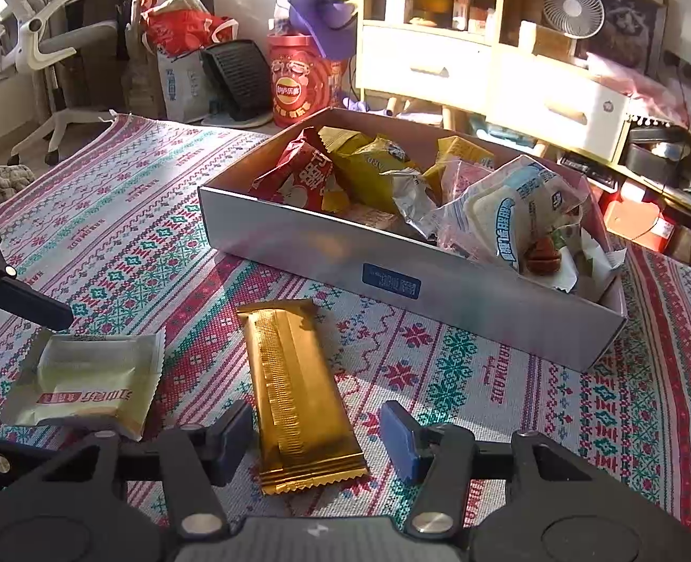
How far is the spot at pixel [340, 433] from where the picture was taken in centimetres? 14.6 cm
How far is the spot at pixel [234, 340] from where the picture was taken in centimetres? 19.4 cm
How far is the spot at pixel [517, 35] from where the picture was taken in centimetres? 82.1 cm
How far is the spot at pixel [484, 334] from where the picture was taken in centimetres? 20.0 cm
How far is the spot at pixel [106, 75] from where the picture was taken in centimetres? 133.4 cm
